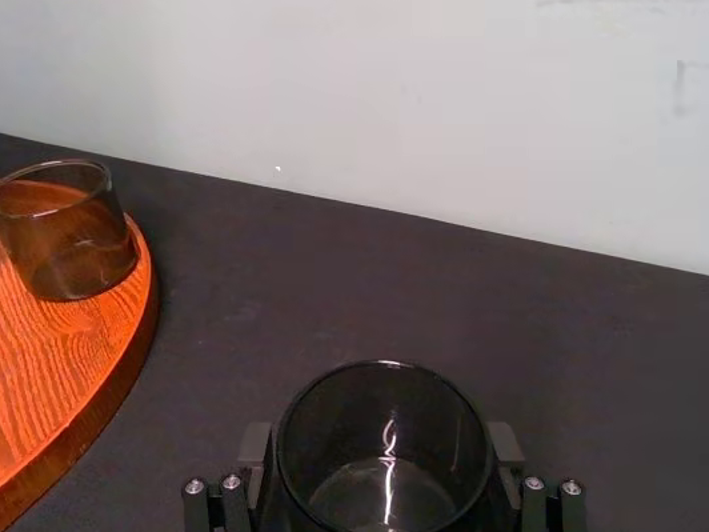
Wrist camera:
Looking through the camera, the spot at pixel column 535, row 56 is about 11.7 inches away.
Looking through the camera, the spot at pixel column 403, row 34 is about 12.7 inches away.
Looking through the camera, the spot at pixel column 332, row 392 is about 7.3 inches away.
Looking through the camera, the spot at pixel column 591, row 502 is about 7.8 inches away.
Looking through the camera, the spot at pixel column 357, row 523 is about 7.1 inches away.
Looking through the camera, the spot at pixel column 657, row 283 is about 12.0 inches away.
